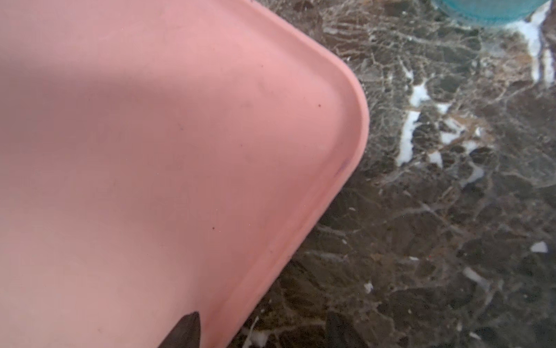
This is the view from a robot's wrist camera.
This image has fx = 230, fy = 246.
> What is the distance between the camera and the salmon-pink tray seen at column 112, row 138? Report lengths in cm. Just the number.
11.9
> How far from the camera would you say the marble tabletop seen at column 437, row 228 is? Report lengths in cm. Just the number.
10.6
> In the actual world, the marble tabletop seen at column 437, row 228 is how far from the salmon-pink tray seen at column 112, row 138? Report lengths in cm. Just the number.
16.2
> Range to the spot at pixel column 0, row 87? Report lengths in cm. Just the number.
12.7
